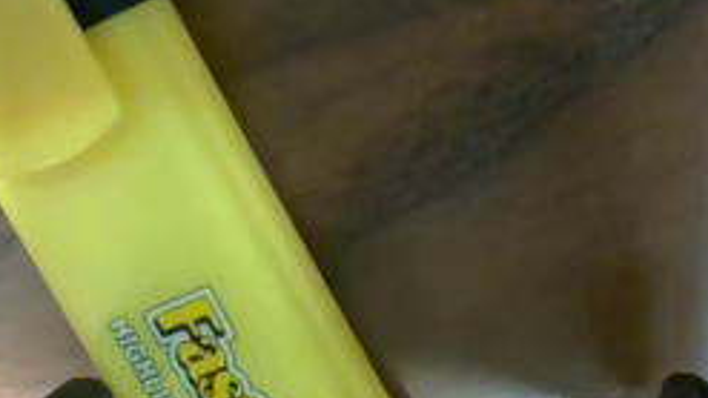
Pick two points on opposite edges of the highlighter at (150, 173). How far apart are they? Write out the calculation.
True size ≈ 2.6 cm
Opposite edges: (25, 244), (235, 126)
Apparent size = √((235 - 25)² + (244 - 126)²) = 241 px
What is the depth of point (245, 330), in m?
0.10
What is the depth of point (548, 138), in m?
0.10
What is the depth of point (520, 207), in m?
0.10
